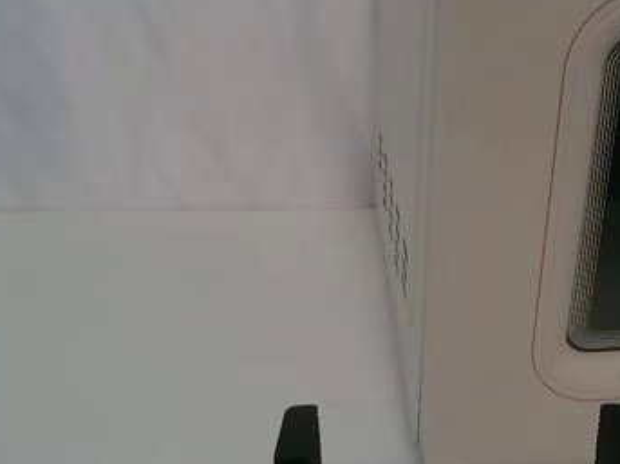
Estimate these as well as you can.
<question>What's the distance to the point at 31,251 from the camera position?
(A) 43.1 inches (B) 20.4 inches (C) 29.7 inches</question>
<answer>(B) 20.4 inches</answer>
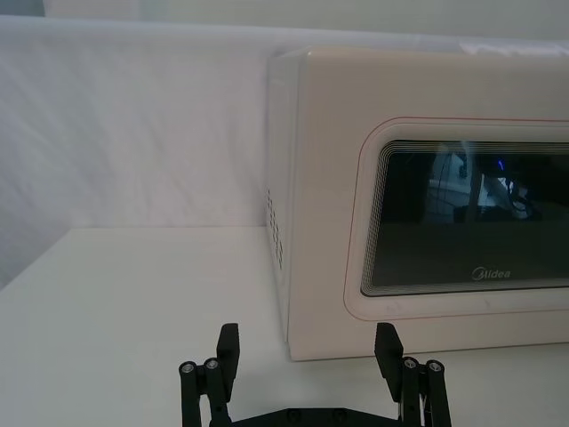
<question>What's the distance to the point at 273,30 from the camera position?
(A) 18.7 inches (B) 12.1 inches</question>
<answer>(A) 18.7 inches</answer>
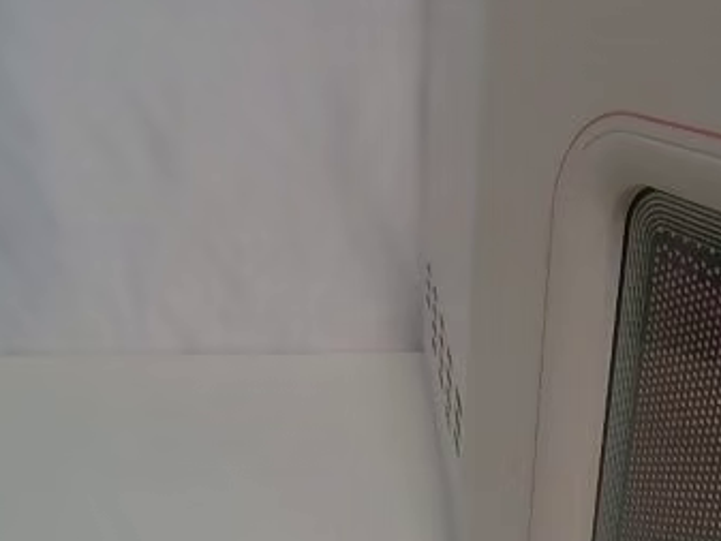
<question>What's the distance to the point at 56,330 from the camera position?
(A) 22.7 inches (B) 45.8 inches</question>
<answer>(A) 22.7 inches</answer>
